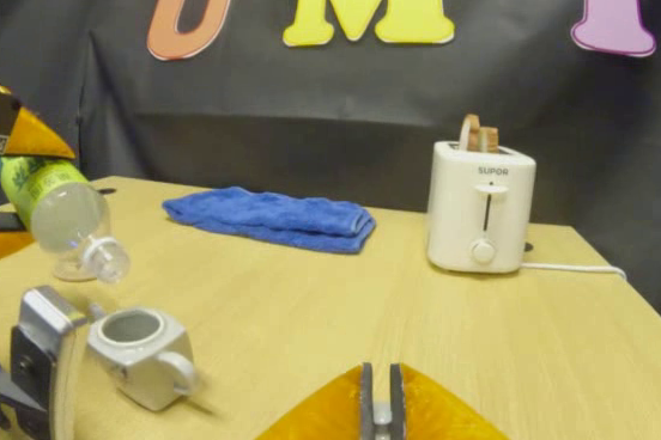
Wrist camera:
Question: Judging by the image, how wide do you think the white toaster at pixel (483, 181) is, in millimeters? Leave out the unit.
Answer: 125

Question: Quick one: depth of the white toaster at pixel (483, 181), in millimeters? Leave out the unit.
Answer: 433

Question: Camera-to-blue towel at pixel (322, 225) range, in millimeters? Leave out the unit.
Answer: 550

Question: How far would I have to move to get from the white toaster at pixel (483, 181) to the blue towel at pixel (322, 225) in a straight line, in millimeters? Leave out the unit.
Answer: 245

